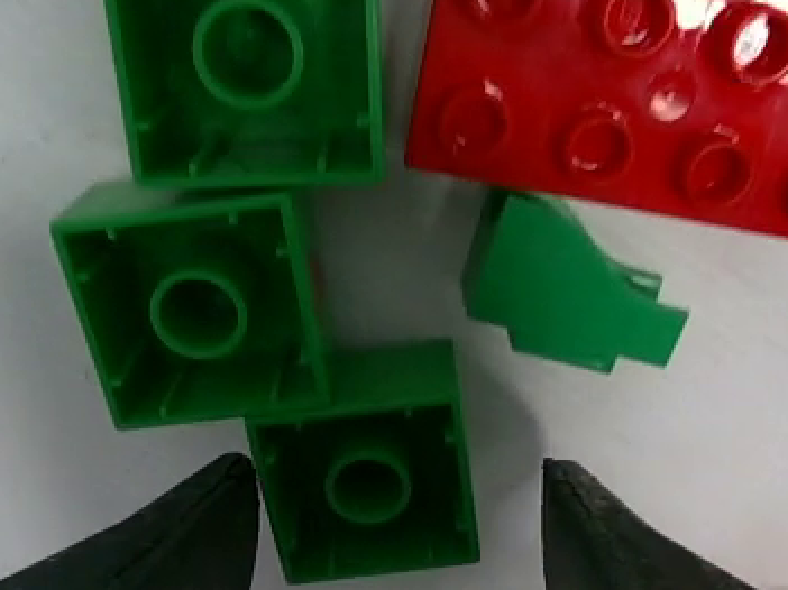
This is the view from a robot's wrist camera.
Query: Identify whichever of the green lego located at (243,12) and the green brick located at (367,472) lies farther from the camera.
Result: The green brick sits farther back.
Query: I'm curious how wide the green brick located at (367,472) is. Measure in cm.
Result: Around 3.1 cm across.
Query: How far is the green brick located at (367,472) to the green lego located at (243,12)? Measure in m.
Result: ~0.069 m
